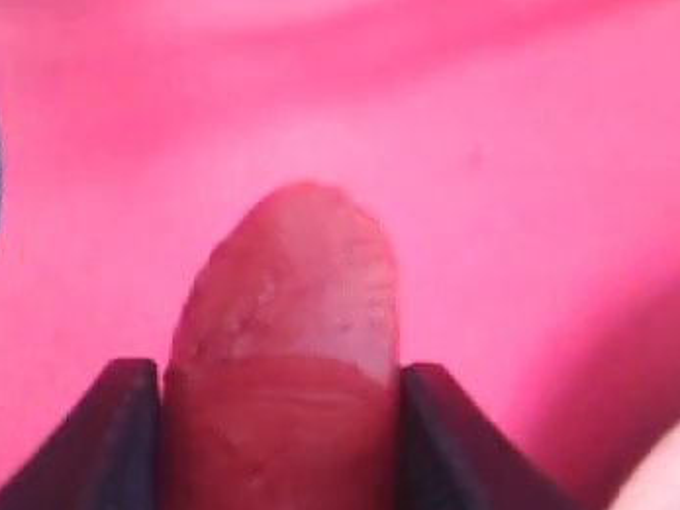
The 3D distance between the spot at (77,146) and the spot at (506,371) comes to 10cm.
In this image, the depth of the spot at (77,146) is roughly 19cm.
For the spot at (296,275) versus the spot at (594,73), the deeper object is the spot at (594,73).
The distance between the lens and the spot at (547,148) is 22cm.
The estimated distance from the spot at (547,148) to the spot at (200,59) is 8cm.
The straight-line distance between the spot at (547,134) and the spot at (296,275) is 13cm.
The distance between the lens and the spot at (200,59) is 19cm.
